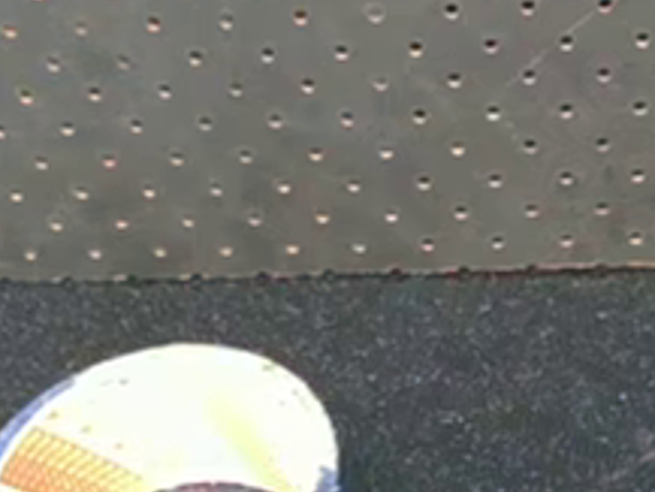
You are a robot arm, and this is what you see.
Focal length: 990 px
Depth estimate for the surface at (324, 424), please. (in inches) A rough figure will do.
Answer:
roughly 10 inches
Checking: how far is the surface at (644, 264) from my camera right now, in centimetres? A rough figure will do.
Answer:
roughly 36 centimetres
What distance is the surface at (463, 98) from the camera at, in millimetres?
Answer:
roughly 339 millimetres
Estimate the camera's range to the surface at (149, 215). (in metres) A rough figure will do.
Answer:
roughly 0.38 metres
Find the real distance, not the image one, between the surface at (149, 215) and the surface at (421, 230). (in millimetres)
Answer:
roughly 104 millimetres
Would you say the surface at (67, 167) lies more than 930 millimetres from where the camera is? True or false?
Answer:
false
